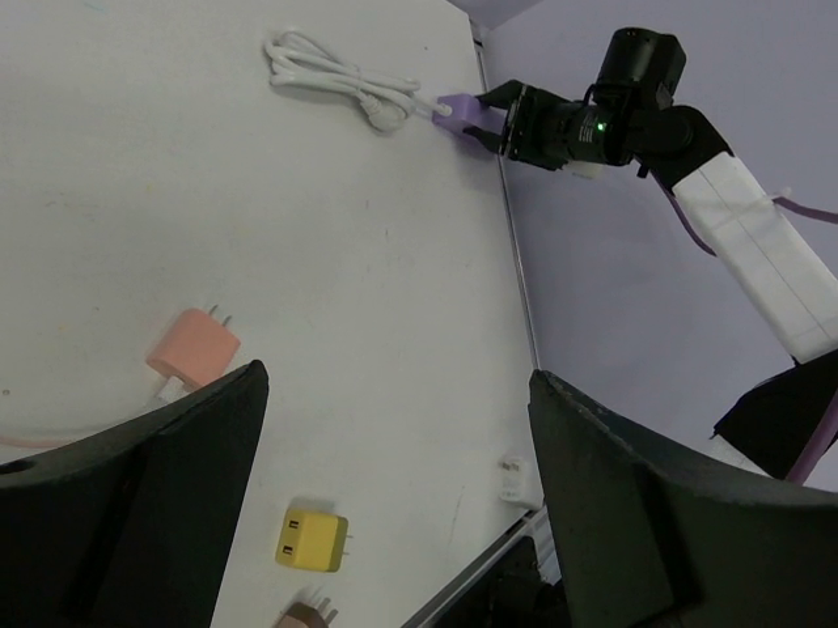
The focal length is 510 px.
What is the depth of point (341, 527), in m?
0.402
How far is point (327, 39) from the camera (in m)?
0.502
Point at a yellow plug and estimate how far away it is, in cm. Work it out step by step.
Pixel: (312, 537)
Endpoints: (281, 534), (344, 547)
Size in pixels = √((344 - 281)² + (547 - 534)²) = 64 px
Physical size ≈ 5.0 cm
Distance = focal length · physical size / size in pixels = 510 · 5.0 / 64 = 39.8 cm
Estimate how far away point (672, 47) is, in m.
0.468
